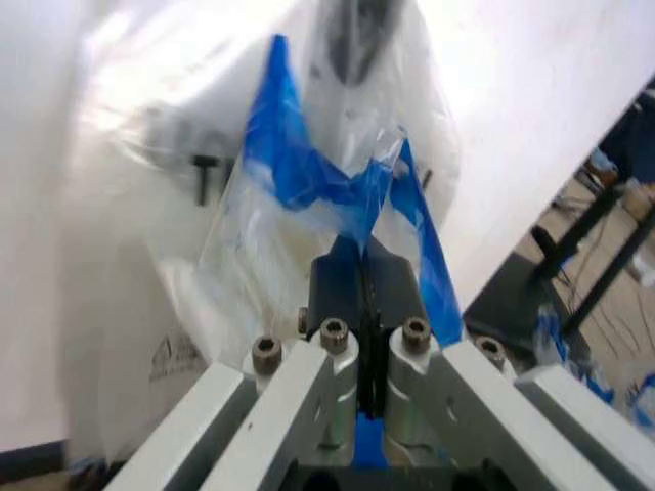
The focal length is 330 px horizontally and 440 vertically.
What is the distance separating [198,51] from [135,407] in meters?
0.231

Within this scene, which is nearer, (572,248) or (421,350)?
(421,350)

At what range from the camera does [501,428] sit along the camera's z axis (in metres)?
0.062

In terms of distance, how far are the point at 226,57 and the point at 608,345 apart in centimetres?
201.1

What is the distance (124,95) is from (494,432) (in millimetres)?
225

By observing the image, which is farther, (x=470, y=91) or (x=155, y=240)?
(x=470, y=91)

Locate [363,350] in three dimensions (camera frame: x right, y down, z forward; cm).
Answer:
(1.2, 2.3, 10.0)

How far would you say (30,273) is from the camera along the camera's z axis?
279mm

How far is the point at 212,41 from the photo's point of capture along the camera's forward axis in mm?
205

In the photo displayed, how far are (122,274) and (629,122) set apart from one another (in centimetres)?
110.9

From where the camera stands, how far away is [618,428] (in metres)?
0.064

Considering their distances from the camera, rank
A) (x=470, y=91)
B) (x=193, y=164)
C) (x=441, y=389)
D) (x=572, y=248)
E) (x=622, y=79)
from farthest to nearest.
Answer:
1. (x=572, y=248)
2. (x=622, y=79)
3. (x=470, y=91)
4. (x=193, y=164)
5. (x=441, y=389)

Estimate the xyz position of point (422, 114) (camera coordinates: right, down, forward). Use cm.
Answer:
(9.0, -9.3, 30.8)

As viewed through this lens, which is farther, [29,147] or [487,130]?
[487,130]

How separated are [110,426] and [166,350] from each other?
0.220 feet

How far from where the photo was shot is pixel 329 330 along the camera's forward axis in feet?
0.311

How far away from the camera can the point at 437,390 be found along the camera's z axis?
0.080 metres

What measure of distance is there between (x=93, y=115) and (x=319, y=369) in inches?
7.92

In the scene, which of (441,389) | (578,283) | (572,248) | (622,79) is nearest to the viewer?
(441,389)

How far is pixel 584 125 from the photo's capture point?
1.601ft

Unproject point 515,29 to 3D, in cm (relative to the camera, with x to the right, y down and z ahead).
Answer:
(19.3, -16.6, 33.4)

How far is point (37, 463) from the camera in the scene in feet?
1.389

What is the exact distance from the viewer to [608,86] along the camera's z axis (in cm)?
45.5
